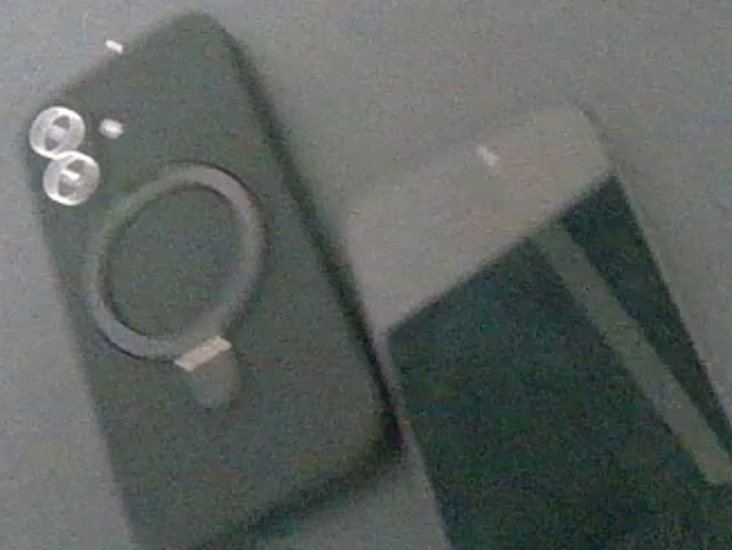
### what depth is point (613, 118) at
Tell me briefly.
The camera's distance to point (613, 118) comes out to 22 cm.

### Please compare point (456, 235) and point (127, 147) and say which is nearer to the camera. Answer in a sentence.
In this photo, of point (456, 235) and point (127, 147), the one closer to the camera is point (456, 235).

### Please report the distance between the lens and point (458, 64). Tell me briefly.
In camera coordinates, point (458, 64) has a depth of 24 cm.

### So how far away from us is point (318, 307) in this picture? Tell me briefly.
The camera is separated from point (318, 307) by 22 cm.

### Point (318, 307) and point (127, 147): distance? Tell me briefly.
The estimated distance from point (127, 147) to point (318, 307) is 8 cm.

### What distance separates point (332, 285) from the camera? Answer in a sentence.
The estimated depth of point (332, 285) from the camera is 23 cm.

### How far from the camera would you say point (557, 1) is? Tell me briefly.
The depth of point (557, 1) is 24 cm.

